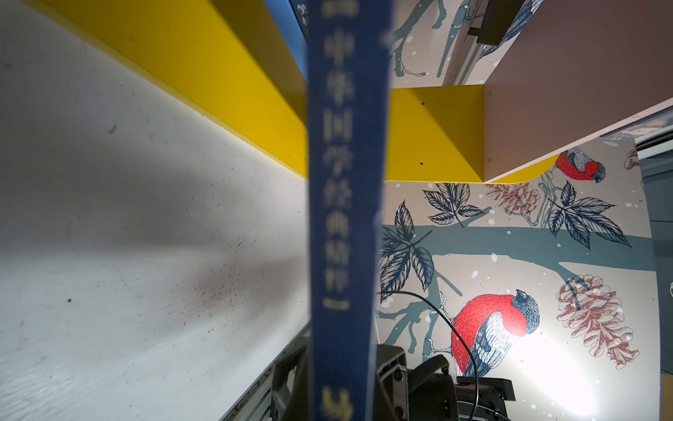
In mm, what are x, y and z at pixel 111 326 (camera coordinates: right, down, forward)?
(-165, 84, 174)

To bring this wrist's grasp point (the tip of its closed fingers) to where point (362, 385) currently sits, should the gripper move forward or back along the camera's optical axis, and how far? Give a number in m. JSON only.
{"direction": "back", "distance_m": 0.038}

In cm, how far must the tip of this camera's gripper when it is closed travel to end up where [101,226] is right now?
18.2

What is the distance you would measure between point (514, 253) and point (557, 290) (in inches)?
5.61

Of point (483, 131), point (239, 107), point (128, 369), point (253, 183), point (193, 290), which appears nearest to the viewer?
point (128, 369)

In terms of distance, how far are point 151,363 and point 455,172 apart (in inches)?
21.41

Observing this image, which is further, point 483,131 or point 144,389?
point 483,131

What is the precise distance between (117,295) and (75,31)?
0.549 feet

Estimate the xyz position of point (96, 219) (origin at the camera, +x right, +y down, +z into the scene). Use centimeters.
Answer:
(-16.4, 0.9, 16.2)

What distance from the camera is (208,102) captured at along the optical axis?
0.801ft

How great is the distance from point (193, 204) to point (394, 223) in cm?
68.1

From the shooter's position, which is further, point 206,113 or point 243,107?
point 243,107

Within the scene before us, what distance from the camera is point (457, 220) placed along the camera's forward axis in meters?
0.78

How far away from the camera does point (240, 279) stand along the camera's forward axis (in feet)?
1.09

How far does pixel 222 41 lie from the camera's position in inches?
10.24

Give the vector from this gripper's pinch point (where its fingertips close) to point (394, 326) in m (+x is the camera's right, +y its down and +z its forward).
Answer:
(0.198, 0.325, 0.690)

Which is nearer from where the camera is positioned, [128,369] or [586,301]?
[128,369]

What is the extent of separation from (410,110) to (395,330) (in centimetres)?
63.9

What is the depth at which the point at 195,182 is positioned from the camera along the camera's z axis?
0.25 meters

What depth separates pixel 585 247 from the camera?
0.69 meters

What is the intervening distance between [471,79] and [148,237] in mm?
905

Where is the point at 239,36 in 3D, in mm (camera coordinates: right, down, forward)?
(-118, -194, 291)

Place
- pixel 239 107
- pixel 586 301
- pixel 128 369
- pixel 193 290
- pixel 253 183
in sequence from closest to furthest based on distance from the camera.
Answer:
1. pixel 128 369
2. pixel 193 290
3. pixel 239 107
4. pixel 253 183
5. pixel 586 301

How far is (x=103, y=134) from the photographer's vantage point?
0.17 metres

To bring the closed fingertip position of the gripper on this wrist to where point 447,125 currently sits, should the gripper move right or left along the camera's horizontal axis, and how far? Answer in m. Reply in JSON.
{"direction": "right", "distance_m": 0.243}

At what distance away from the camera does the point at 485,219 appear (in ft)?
2.49

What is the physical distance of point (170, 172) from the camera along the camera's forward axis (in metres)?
0.22
